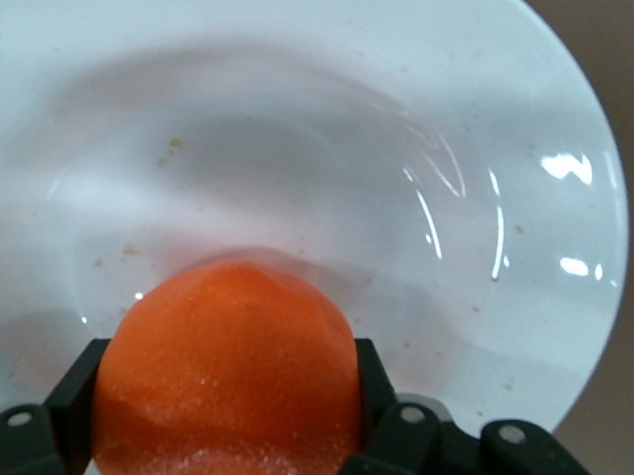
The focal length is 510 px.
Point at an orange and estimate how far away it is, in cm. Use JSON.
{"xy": [228, 371], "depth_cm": 11.9}
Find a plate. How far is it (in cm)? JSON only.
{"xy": [158, 84], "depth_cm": 14.5}
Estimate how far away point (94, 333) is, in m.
0.173
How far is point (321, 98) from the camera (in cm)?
15.0
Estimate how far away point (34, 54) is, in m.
0.132
